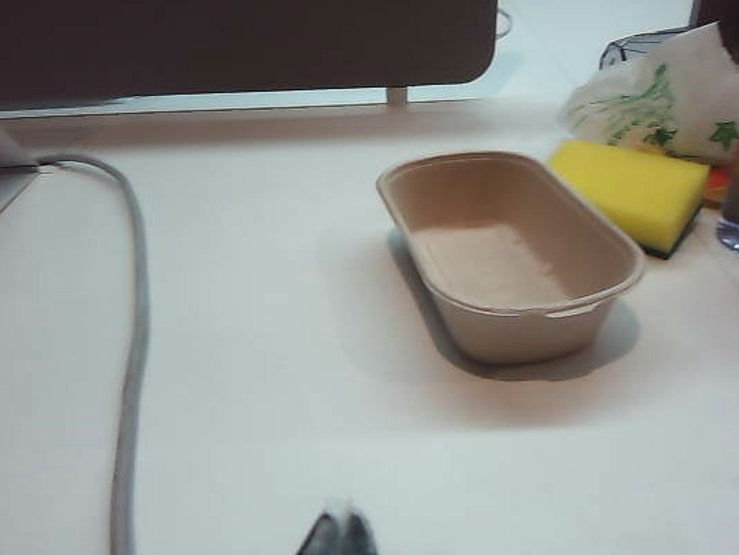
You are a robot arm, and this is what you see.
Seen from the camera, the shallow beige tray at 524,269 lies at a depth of forty centimetres.
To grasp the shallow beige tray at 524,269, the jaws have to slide right.
